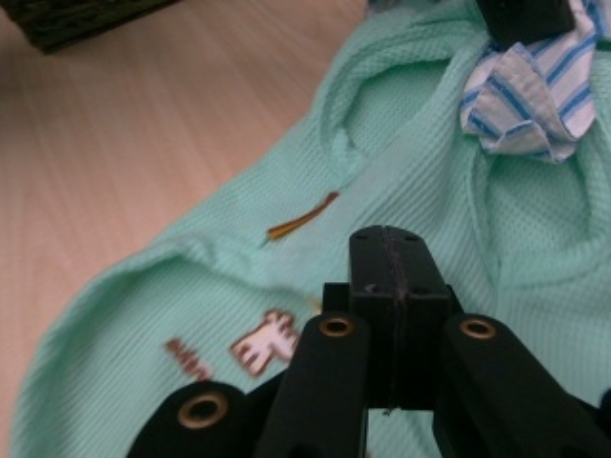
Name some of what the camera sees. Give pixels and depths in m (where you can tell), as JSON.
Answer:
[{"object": "collar", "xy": [539, 94], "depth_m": 0.121}, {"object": "green fabric", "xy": [396, 144]}]

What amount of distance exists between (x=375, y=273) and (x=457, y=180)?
5.8cm

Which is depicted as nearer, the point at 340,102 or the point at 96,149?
the point at 340,102

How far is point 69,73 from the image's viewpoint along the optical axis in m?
0.250

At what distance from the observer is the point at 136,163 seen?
0.203m

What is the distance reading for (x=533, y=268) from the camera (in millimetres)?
116

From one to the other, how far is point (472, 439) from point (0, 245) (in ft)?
0.685

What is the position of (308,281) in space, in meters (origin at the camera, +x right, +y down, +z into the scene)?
(0.001, 0.016, 0.131)

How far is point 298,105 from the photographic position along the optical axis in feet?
0.663

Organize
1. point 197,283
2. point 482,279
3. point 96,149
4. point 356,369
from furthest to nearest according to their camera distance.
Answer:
point 96,149, point 197,283, point 482,279, point 356,369

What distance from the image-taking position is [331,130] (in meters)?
0.182

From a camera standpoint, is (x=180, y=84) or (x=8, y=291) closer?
(x=8, y=291)

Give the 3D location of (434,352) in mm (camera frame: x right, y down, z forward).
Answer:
(23, 22, 73)

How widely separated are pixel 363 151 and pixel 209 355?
0.335ft

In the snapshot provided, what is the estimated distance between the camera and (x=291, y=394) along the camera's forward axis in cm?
5.7

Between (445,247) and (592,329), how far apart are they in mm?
50

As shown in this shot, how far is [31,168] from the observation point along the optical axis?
0.215m

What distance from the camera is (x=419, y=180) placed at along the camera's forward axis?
0.376ft
